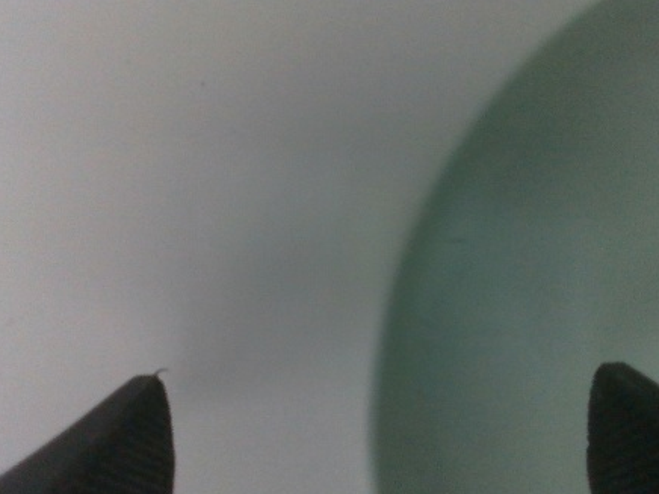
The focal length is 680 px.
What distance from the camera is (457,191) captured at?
14.9 centimetres

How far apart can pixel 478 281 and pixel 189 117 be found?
7.2 cm

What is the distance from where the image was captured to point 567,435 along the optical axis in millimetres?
151

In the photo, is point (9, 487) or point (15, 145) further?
point (15, 145)

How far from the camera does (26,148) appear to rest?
0.484ft

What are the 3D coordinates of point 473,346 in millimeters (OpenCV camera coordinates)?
(32, 22, 150)

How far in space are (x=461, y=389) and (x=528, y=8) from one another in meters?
0.086

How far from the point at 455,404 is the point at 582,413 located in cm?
2.9

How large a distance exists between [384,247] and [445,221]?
14 mm

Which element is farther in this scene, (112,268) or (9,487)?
(112,268)

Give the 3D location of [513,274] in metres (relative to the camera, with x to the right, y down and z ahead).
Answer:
(0.041, 0.006, 0.150)

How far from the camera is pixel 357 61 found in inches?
5.90

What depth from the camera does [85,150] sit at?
148 millimetres

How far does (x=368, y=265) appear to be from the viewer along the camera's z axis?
0.492 ft

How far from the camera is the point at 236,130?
0.489 feet

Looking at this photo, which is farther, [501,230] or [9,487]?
[501,230]

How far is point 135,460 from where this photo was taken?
0.103m

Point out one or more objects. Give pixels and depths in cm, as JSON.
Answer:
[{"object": "bowl", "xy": [631, 233], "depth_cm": 15.1}]
